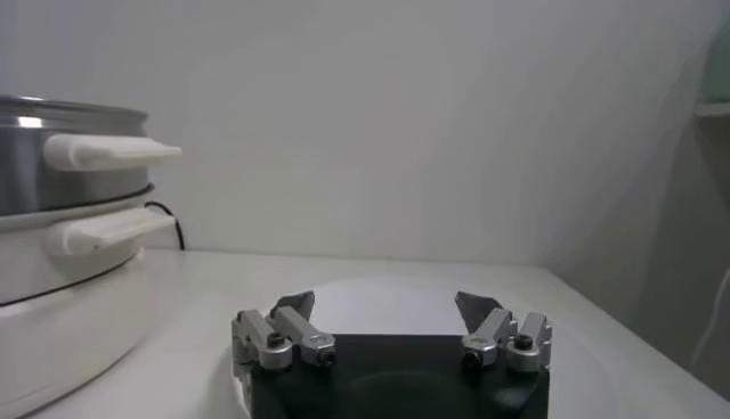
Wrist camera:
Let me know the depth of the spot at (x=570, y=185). It's roughly 64 centimetres from the lens.
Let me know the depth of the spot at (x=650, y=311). It's roughly 69 centimetres from the lens.
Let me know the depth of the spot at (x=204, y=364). It's roughly 33 centimetres from the lens.
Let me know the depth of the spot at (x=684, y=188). It's roughly 64 centimetres from the lens.
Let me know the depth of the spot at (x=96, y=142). It's roughly 26 centimetres from the lens.
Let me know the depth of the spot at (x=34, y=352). It's roughly 25 centimetres from the lens.
